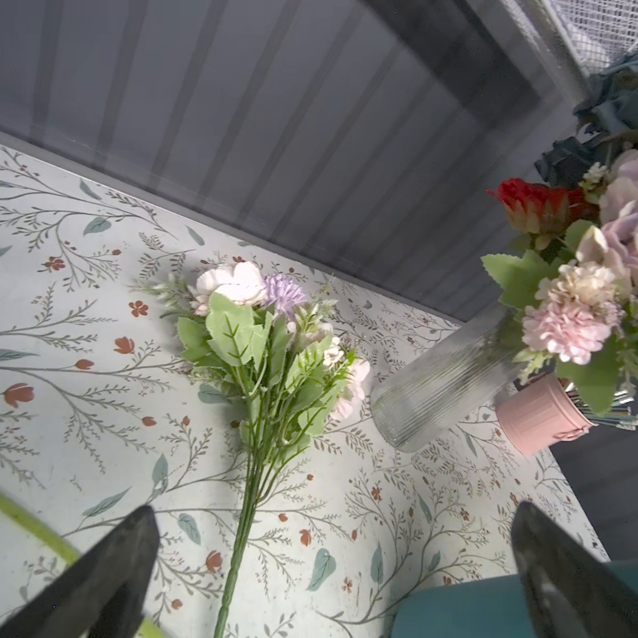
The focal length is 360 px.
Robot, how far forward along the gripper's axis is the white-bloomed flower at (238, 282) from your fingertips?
0.198 m.

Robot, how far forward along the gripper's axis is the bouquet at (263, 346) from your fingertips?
0.190 m.

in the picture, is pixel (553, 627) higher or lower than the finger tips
Lower.

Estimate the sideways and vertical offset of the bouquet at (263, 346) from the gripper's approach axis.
Left: 0.056 m / down: 0.064 m.

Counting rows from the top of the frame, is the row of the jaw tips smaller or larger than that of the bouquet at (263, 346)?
Larger.

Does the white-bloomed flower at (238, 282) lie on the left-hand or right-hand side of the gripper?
Left.

